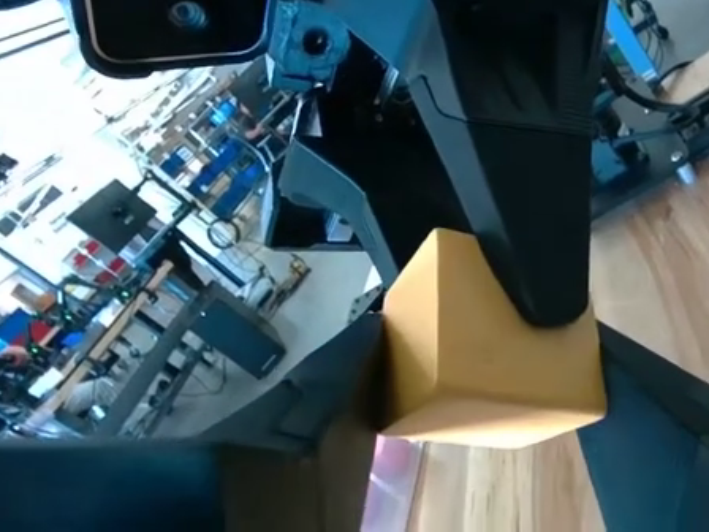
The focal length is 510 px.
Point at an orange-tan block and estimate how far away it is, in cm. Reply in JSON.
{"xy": [496, 376], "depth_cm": 8.1}
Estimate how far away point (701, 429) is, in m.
0.061
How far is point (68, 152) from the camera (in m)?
4.143
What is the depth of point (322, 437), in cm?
6.2
